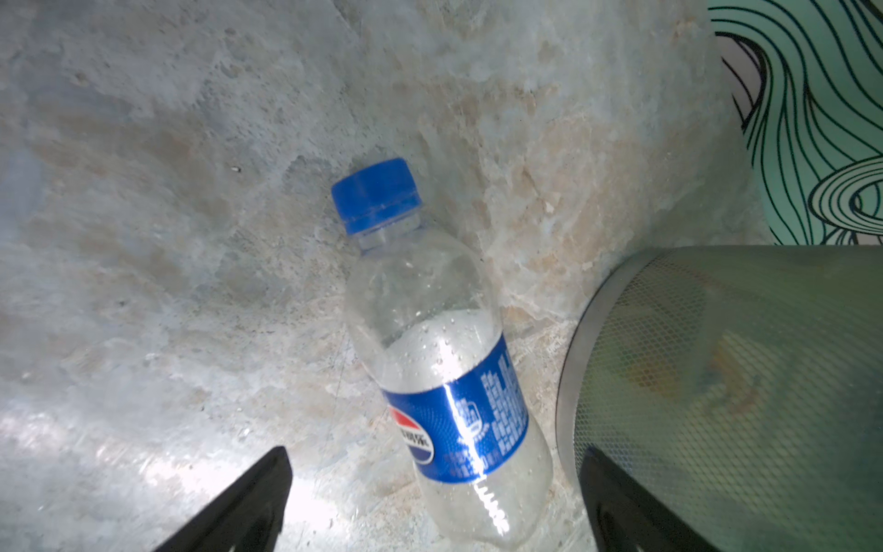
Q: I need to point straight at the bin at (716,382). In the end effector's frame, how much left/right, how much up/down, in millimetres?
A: The gripper should go 142 mm right and 22 mm down.
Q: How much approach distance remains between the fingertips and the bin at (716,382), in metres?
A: Close to 0.054 m.
